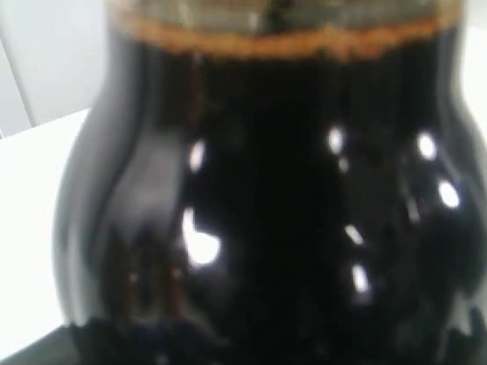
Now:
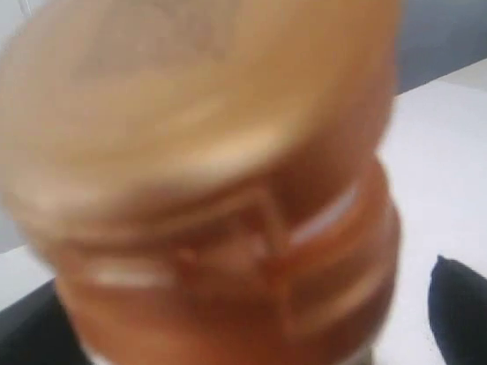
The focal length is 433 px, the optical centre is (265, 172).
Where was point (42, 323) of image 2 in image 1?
on the gripper
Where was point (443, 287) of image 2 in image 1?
on the gripper
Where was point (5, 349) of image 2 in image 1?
on the gripper
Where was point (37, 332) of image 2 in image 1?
on the gripper
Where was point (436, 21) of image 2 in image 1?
out of view
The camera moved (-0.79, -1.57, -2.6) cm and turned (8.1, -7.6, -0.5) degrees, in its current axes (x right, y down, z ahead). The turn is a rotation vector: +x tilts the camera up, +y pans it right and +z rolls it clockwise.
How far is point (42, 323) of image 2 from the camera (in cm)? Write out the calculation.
Same point in image 1: it moves with the camera, so can't triangulate
Estimated depth: about 8.6 cm
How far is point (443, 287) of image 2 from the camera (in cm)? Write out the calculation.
Same point in image 1: it moves with the camera, so can't triangulate
Estimated depth: about 11.2 cm
